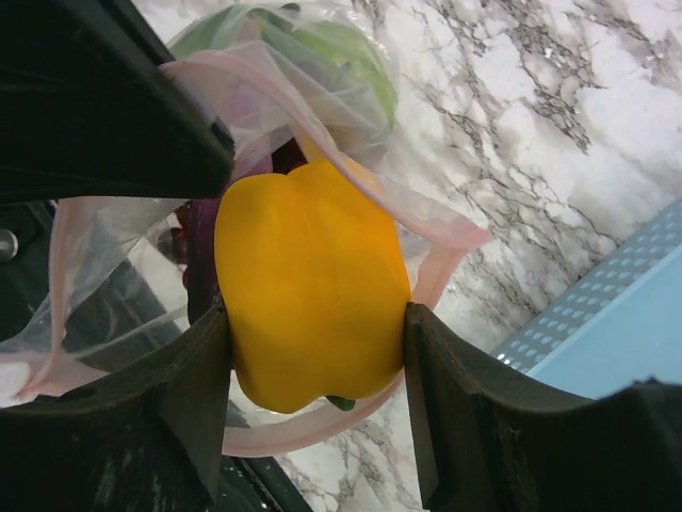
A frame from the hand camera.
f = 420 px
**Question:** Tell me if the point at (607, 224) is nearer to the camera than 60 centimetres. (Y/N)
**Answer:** Y

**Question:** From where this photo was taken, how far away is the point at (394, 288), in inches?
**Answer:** Close to 5.2 inches.

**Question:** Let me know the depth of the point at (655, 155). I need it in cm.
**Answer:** About 35.6 centimetres from the camera.

